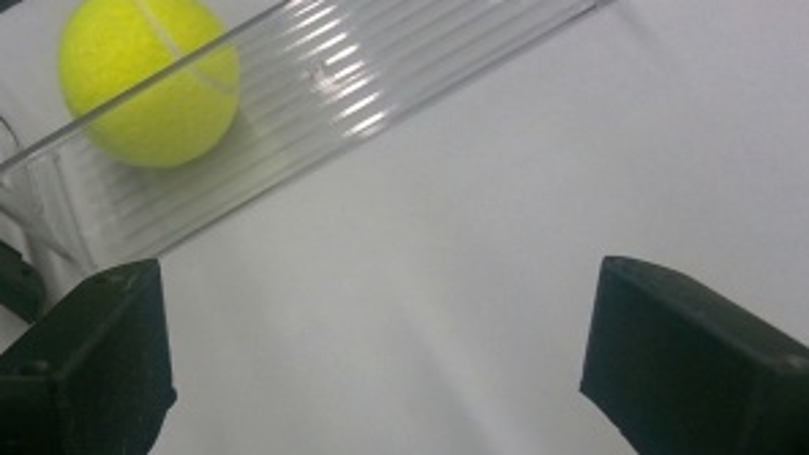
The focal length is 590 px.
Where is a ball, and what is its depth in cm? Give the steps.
Position in the image: (140, 25)
Endpoints: (61, 74), (238, 74)
Apparent size = 238 - 61 = 177 px
True size ~ 6.4 cm
Distance from the camera = focal length * true size / apparent size = 590 * 6.4 / 177 = 21.3 cm
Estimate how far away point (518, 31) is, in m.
0.25
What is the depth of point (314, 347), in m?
0.21
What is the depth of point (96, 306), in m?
0.09
